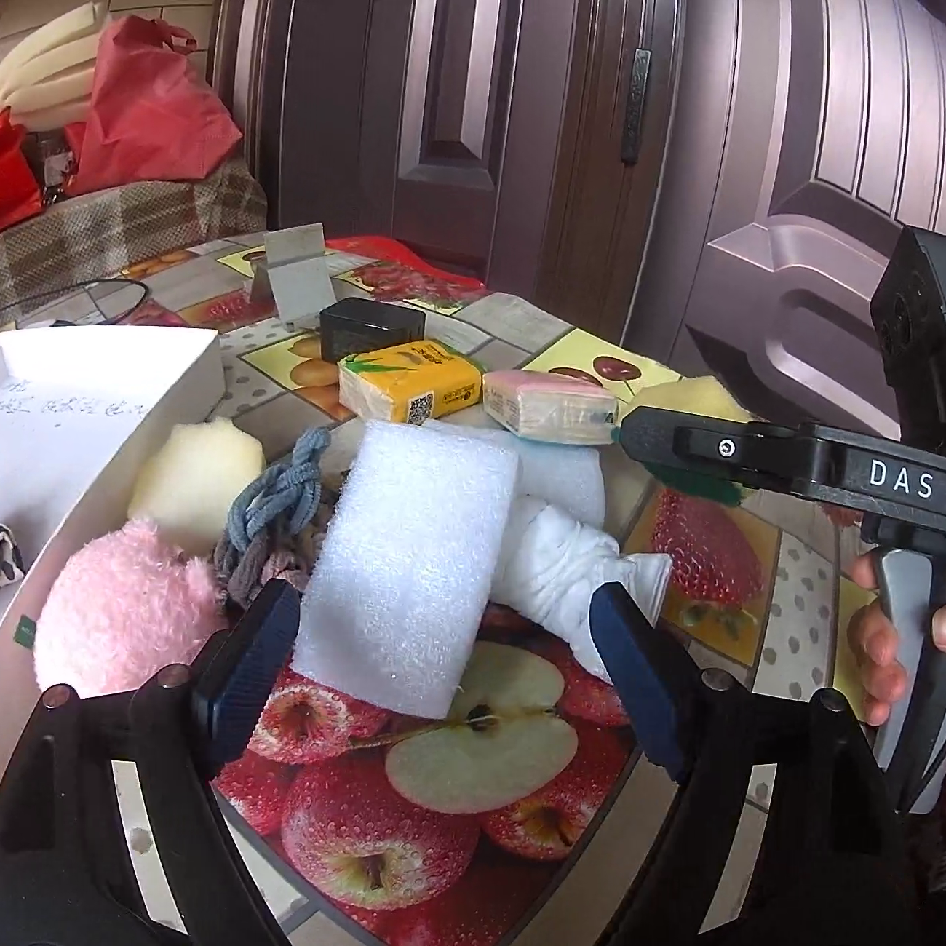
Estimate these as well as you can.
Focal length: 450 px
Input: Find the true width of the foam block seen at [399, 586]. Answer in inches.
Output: 2.0 inches or so.
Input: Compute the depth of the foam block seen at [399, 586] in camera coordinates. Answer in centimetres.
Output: Approximately 12.7 centimetres.
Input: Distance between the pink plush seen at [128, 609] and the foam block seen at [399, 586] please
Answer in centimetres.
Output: I'd say 8.2 centimetres.
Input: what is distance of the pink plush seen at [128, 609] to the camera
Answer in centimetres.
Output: Somewhere near 10.1 centimetres.
